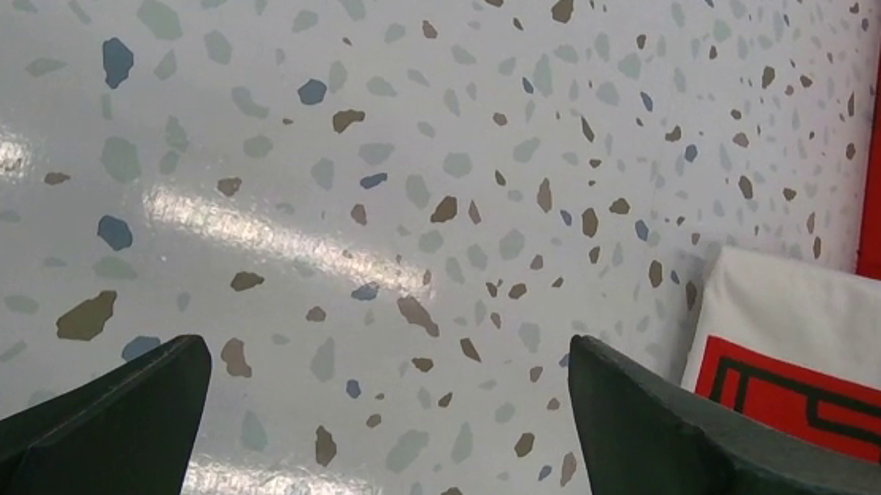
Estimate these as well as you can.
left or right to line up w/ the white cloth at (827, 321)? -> Right.
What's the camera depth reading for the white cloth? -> 40.8 cm.
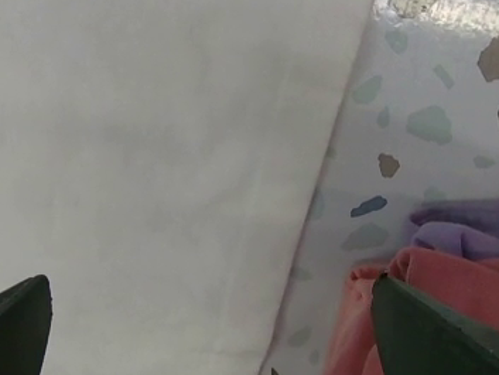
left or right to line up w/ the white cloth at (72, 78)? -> Left.
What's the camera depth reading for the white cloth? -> 23.9 cm.
